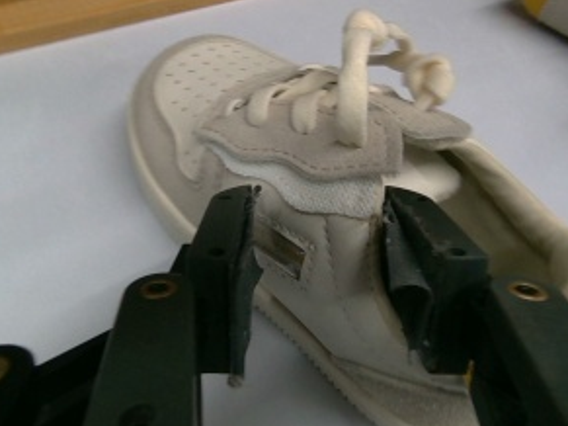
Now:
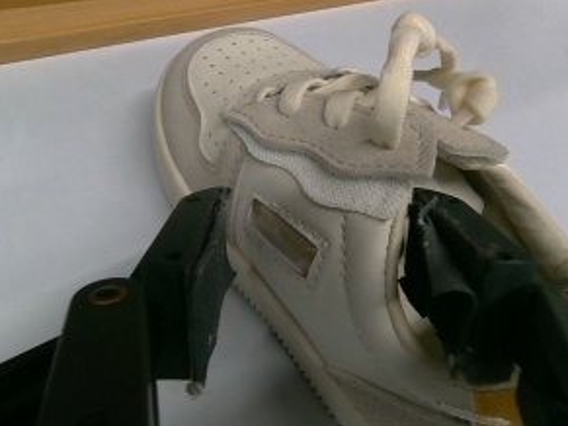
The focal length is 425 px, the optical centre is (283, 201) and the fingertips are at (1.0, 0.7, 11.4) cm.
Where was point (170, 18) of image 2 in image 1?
[166, 0]
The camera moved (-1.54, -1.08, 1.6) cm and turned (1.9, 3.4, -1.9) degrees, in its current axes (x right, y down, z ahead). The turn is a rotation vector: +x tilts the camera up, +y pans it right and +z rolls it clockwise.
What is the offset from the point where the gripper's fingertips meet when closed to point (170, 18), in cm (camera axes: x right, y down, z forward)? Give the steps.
In image 1: (166, 0)
Lens distortion: small
Without the rotation = (166, 0) rotated by (-1.9, -3.4, 1.9) degrees = (147, 9)
Shift in x = 147 - 170 = -23 px
Pixels from centre = 147 - 283 = -136 px
Depth = (focal length * move right - pixels from centre * move ahead) / shift = (425 * (-1.54) - (-136) * 1.6) / (-23) = (-654.5 - (-217.6)) / (-23) = -436.9 / (-23) = 19.0 cm
Right of the camera = (x - centre x) * depth / focal length = (170 - 283) * 19.0 / 425 = -5.1 cm
Down from the camera = (y - centre y) * depth / focal length = (18 - 201) * 19.0 / 425 = -8.2 cm
From the fingertips = (right, down, depth) - fingertips = (-5.1, -8.2, 19.0) - (1.0, 0.7, 11.4) = (-6.1, -8.9, 7.6) cm
Would closing now pinch that exact spot? no
